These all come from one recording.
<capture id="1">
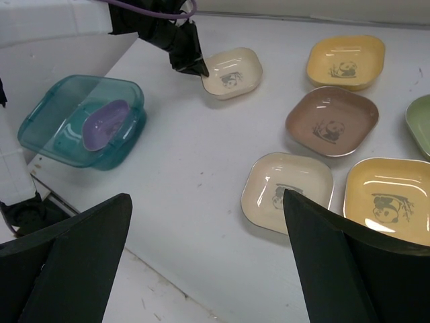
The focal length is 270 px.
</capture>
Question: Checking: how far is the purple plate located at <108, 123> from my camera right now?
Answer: Around 71.4 cm.

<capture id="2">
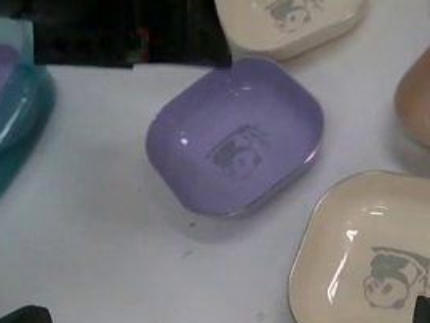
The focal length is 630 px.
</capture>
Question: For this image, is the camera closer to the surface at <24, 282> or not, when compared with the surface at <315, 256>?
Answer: No.

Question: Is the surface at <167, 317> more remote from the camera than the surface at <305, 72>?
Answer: No.

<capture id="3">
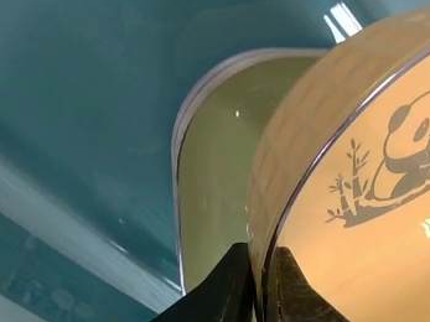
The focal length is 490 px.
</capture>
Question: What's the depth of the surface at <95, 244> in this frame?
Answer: Around 28.1 cm.

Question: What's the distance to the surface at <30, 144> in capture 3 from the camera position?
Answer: Around 26.4 cm.

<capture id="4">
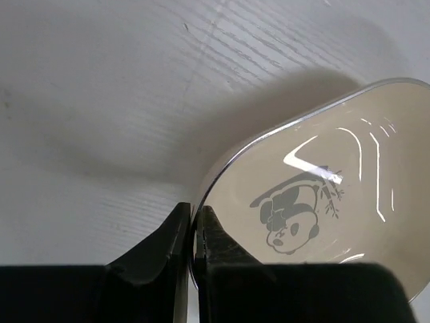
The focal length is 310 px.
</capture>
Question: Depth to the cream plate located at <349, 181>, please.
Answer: Around 16.9 cm.

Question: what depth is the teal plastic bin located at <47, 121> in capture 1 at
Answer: Around 77.5 cm.

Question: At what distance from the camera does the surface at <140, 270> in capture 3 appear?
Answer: Around 29.0 cm.

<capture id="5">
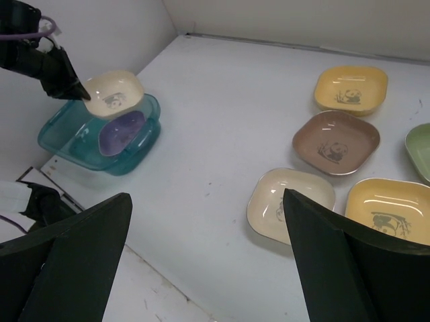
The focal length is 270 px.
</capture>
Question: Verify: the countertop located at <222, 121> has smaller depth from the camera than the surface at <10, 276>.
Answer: No.

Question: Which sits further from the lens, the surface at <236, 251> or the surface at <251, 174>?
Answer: The surface at <251, 174>.

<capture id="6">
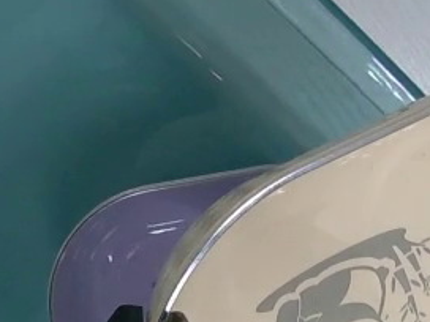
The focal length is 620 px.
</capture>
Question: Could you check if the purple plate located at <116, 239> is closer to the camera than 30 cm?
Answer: Yes.

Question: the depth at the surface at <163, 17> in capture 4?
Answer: Around 13.9 cm.

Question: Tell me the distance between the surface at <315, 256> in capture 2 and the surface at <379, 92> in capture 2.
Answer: Around 16.7 cm.

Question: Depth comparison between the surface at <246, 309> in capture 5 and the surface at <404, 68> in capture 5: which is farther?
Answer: The surface at <404, 68> in capture 5.

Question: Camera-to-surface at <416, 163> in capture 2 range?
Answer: Around 50.4 cm.

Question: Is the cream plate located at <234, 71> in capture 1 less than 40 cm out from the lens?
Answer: No.

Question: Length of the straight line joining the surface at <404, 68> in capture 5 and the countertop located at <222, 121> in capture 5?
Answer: Around 44.6 cm.

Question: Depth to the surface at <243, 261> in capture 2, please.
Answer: Around 50.9 cm.

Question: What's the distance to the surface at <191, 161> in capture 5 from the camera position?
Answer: Around 63.8 cm.

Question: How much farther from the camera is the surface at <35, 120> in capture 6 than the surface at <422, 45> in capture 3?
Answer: 18.0 cm.

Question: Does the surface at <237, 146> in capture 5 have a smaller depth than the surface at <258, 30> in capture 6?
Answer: No.

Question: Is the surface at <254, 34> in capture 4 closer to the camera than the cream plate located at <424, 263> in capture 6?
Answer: Yes.

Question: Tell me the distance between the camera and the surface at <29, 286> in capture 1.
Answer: Around 6.9 cm.

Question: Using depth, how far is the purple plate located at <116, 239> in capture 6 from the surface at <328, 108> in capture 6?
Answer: Around 11.6 cm.

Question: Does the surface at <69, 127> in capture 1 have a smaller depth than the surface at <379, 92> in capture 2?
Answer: No.

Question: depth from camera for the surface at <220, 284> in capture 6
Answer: Around 15.6 cm.

